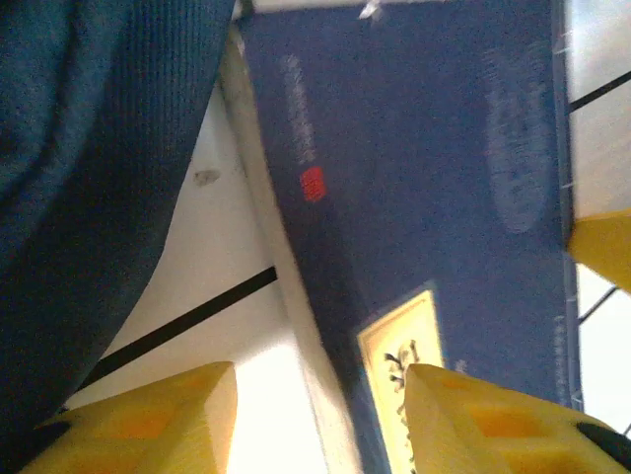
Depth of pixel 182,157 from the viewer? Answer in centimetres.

It's 7.8 cm away.

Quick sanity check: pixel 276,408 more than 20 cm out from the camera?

no

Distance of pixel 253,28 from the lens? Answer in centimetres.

About 7.8 cm from the camera.

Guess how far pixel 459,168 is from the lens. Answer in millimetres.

It's roughly 117 mm from the lens.

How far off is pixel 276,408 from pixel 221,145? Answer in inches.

Just about 2.8 in.

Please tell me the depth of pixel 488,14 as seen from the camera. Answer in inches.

4.5 in from the camera.

